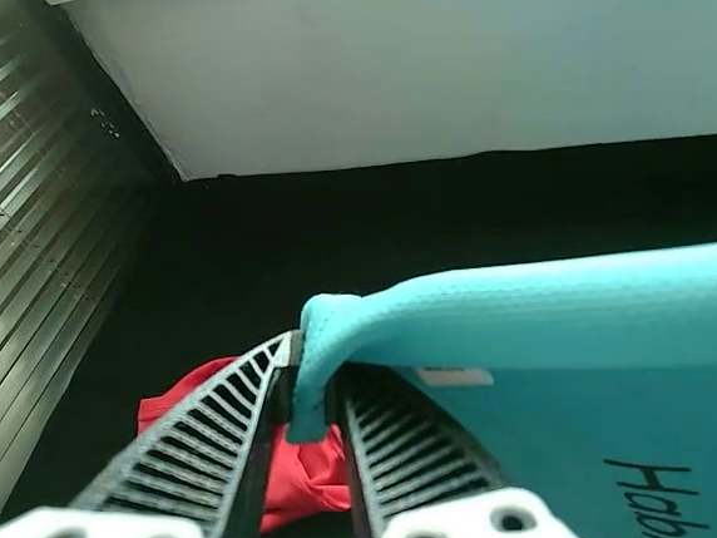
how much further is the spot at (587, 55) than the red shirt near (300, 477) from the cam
130 millimeters
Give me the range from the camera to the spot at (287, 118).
697 millimeters
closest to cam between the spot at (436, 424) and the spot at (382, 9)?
The spot at (436, 424)
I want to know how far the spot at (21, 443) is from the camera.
544 millimeters
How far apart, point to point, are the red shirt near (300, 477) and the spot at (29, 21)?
538 millimeters
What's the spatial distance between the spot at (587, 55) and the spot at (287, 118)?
340 millimeters
